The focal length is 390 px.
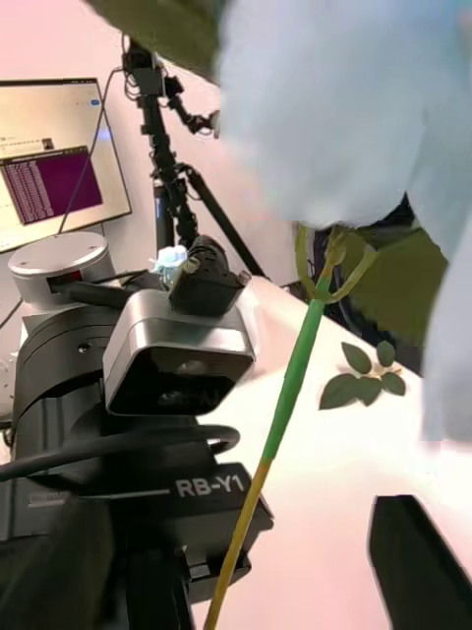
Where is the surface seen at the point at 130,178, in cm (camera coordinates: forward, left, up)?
(202.7, 52.9, 72.4)

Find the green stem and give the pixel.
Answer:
(295, 374)

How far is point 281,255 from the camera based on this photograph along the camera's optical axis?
2.465 metres

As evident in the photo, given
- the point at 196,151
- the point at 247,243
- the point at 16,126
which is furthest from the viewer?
the point at 247,243

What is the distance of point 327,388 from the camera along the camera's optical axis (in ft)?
1.818

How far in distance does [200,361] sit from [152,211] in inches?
84.54

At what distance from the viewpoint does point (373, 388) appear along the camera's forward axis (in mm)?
548

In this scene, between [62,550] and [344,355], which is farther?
[344,355]

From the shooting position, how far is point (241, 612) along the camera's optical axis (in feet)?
1.095

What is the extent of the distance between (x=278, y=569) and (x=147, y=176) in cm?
202.8

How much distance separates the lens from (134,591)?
4.88 inches

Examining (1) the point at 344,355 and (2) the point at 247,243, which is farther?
(2) the point at 247,243

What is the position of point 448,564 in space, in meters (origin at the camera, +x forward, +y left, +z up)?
(0.076, -0.043, -0.049)

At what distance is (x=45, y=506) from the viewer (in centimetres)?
12.5

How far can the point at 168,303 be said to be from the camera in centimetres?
12.9

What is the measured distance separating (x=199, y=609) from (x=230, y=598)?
0.096ft

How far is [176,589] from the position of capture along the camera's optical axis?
0.128 meters

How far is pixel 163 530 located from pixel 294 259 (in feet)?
8.039
